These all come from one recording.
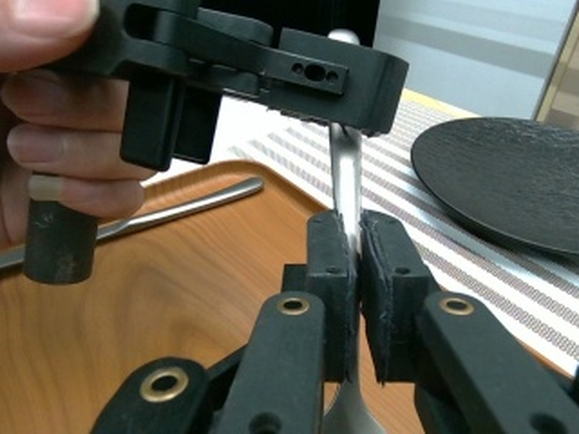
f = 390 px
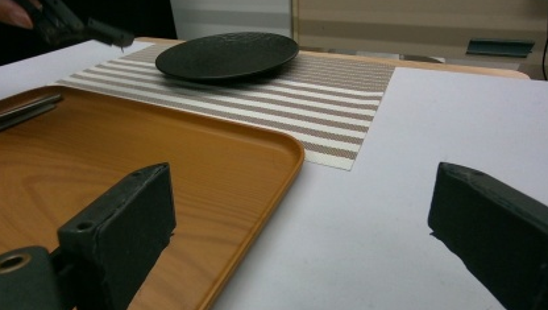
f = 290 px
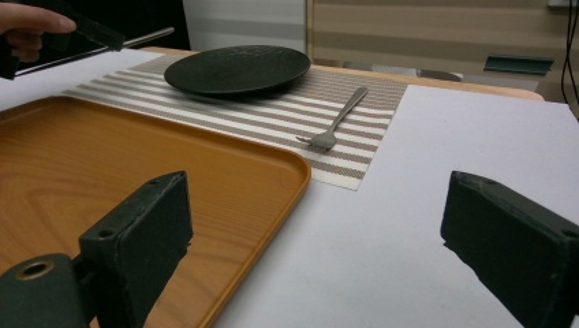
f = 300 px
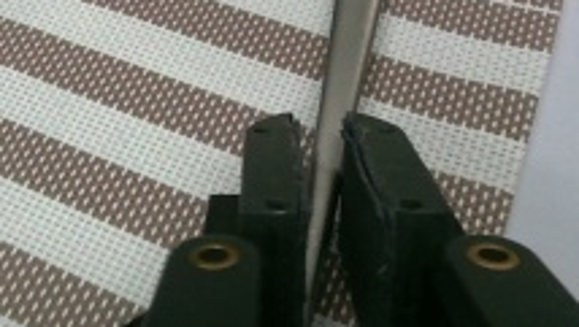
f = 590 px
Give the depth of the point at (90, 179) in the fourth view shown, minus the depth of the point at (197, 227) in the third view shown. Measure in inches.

-3.4 inches

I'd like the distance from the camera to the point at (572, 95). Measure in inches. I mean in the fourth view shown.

4.9 inches

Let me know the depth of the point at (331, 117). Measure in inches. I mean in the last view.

4.3 inches

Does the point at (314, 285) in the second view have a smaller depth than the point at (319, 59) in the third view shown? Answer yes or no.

Yes

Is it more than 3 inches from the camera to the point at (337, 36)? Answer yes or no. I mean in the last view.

Yes

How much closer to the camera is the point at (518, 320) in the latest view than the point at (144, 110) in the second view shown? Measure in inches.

10.3 inches

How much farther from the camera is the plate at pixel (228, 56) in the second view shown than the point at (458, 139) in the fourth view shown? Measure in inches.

12.7 inches

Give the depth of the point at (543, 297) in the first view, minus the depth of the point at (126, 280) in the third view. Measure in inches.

6.5 inches

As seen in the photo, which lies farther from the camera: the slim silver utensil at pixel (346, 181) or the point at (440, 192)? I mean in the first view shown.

The point at (440, 192)

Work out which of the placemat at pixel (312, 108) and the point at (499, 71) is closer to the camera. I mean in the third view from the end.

The placemat at pixel (312, 108)

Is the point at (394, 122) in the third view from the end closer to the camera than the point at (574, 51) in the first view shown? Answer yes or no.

Yes

